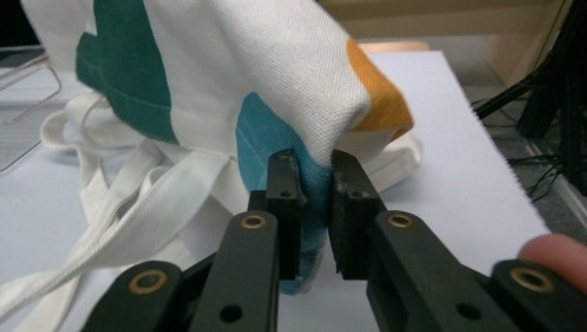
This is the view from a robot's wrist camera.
Is the camera closer to pixel column 269, row 140 than to pixel column 302, row 174?
Answer: no
Give me the range from the camera to pixel column 377, row 79. Answer in cm. Answer in a sentence.
Answer: By my estimate, pixel column 377, row 79 is 9.4 cm from the camera.
Distance of pixel column 273, row 130 from camera < 6 cm?
Answer: no
Distance of pixel column 295, row 245 from camera < 20 cm?
Answer: yes
